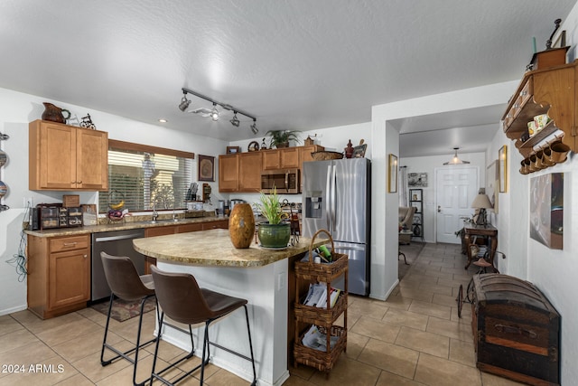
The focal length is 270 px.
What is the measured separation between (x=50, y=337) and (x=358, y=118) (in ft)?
14.6

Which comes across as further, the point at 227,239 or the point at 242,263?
the point at 227,239

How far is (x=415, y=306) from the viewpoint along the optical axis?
3.31m

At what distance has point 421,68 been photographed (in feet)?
8.31

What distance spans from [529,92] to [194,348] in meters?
3.02

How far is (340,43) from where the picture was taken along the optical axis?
215cm

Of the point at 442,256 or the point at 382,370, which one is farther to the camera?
the point at 442,256

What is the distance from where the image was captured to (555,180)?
1.91 m

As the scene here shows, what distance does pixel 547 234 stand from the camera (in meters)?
2.01

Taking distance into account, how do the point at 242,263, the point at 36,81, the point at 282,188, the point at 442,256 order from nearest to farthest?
the point at 242,263 < the point at 36,81 < the point at 282,188 < the point at 442,256

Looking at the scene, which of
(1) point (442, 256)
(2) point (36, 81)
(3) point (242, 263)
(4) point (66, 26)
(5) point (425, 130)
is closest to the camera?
(3) point (242, 263)

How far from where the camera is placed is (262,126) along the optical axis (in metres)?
4.61

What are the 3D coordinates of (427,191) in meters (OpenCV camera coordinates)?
(3.93, -0.05, 7.79)

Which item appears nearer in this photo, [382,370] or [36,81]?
[382,370]

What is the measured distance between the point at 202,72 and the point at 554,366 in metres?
3.61

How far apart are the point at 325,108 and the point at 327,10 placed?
1921 mm

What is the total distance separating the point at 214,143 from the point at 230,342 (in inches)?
171

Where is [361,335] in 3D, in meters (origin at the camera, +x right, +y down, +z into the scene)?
(0.70, 1.37, 2.63)

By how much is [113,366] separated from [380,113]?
3.75 meters

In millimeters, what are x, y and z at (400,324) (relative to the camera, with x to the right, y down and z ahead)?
(1162, 1374, 2863)

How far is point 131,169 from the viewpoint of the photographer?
4.37 metres

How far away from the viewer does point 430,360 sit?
2250 mm

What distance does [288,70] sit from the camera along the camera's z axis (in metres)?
2.62
